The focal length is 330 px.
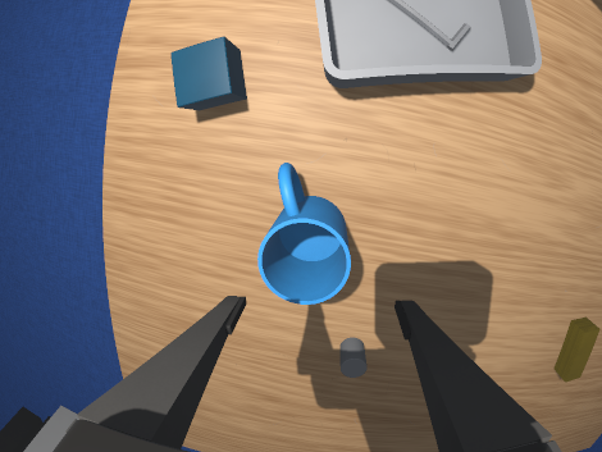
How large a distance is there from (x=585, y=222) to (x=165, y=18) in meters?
0.517

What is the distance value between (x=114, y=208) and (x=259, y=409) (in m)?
0.308

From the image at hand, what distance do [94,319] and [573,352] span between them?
62.57 inches

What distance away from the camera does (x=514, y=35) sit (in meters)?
0.219

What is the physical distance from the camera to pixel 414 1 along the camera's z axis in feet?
0.776

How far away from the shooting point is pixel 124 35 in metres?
0.272

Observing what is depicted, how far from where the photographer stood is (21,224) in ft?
3.712

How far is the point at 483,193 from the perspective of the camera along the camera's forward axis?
0.283 metres

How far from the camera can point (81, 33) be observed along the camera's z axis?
88.1 centimetres

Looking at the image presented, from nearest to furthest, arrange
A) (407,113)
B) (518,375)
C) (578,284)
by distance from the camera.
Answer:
1. (407,113)
2. (578,284)
3. (518,375)

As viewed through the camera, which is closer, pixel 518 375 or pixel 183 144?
pixel 183 144

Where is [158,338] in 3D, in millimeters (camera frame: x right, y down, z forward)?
(-182, 142, 369)

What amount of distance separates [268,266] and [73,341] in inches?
63.22

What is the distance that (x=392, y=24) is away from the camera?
246mm

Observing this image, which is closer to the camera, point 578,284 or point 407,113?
point 407,113

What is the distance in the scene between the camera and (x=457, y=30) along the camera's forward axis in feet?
0.785

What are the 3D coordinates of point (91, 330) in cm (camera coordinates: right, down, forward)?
(-97.0, 48.1, 123.3)
